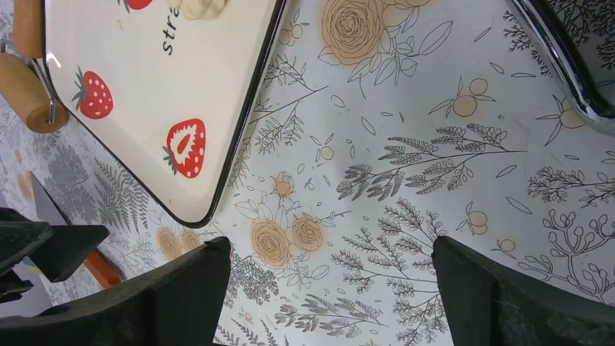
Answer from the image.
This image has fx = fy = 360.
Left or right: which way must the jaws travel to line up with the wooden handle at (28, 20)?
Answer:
left
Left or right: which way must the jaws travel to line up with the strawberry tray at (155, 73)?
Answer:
left
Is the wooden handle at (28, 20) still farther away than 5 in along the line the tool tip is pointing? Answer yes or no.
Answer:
yes
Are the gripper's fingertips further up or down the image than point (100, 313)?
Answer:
up
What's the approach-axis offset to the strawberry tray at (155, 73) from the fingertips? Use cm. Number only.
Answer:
18.7
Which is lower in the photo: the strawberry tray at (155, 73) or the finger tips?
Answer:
the finger tips
